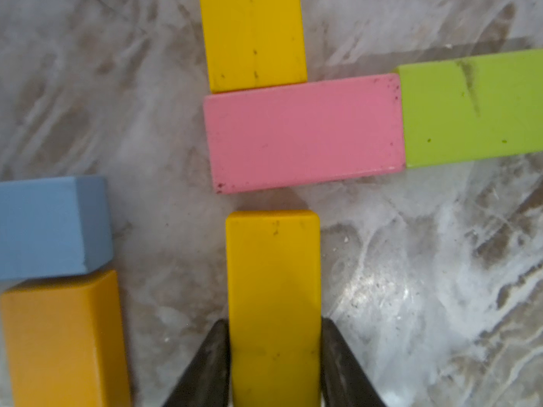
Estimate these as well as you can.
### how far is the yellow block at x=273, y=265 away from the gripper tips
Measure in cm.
3.1cm.

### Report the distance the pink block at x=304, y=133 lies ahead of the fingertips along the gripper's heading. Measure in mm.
14mm.

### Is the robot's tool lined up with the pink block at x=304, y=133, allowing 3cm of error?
No.

